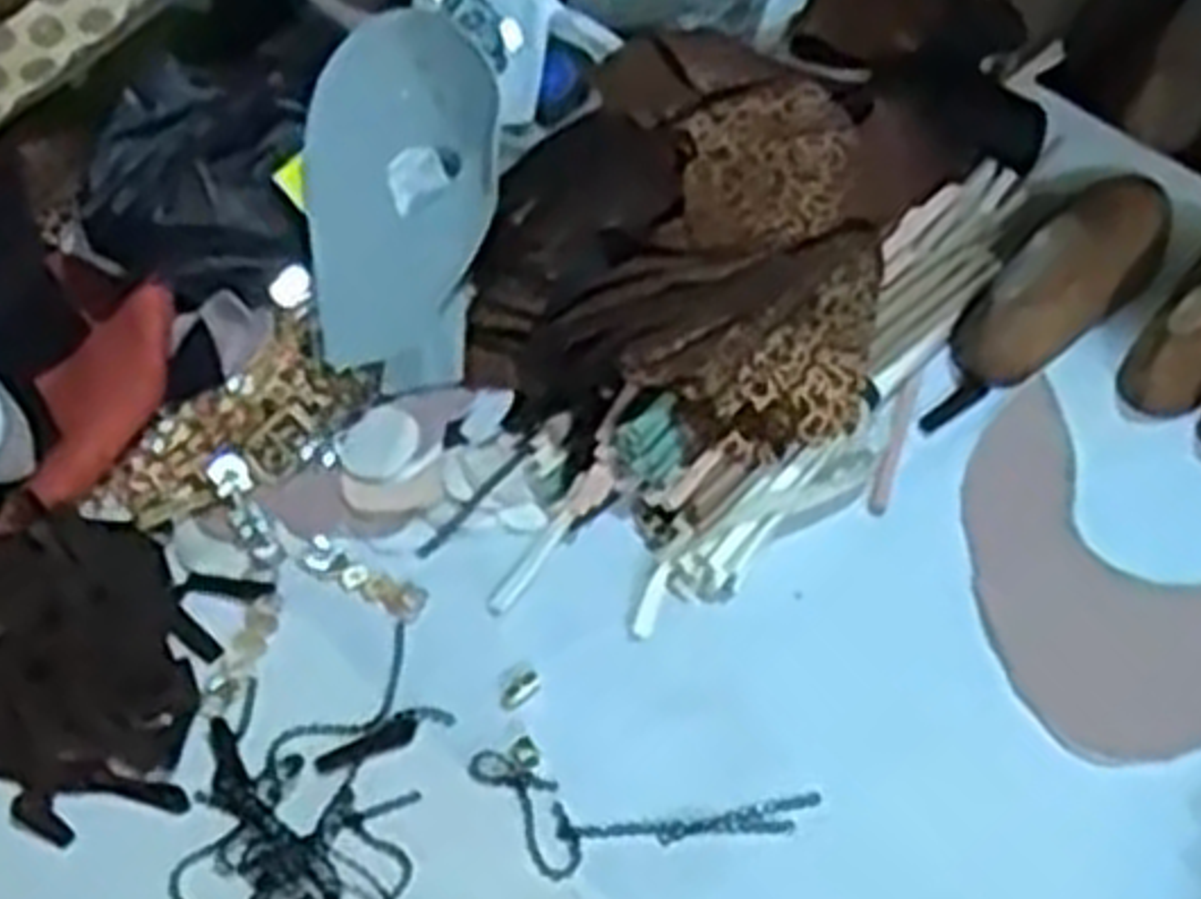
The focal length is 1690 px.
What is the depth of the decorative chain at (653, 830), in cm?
67.0
